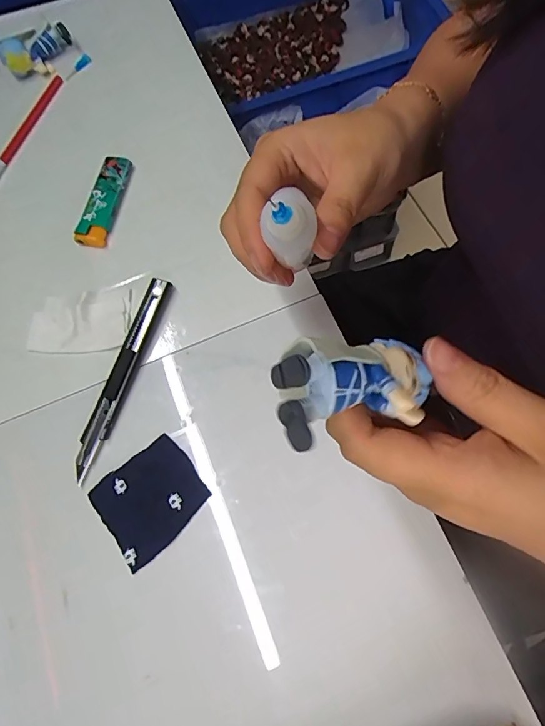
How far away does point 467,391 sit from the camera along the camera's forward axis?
155 millimetres

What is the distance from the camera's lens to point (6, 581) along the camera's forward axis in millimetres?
269

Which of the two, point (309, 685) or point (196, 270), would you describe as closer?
point (309, 685)

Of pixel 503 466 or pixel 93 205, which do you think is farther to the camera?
pixel 93 205

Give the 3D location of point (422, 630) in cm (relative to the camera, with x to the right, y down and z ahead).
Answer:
(8.1, 14.5, 24.2)

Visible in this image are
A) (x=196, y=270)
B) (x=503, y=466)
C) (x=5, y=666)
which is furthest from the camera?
(x=196, y=270)

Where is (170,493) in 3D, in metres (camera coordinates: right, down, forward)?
(-0.062, 0.080, 0.274)

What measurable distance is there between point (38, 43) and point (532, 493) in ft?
1.631

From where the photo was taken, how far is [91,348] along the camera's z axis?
311mm

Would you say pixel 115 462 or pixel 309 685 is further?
pixel 115 462

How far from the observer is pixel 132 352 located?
0.300 m

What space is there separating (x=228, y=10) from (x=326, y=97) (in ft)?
1.184

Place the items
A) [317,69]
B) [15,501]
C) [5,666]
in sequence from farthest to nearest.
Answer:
[317,69]
[15,501]
[5,666]

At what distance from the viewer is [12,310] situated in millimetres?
332

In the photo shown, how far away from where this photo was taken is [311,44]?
0.941 m

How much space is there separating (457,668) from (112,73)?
1.809 feet

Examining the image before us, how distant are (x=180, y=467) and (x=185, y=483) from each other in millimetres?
11

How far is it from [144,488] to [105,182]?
23.7 centimetres

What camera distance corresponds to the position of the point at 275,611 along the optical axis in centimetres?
25.3

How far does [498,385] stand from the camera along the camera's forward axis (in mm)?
154

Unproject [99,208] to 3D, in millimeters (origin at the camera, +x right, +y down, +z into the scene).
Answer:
(-133, -118, 342)

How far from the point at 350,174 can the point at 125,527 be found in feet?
0.763

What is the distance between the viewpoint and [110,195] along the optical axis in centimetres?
34.7
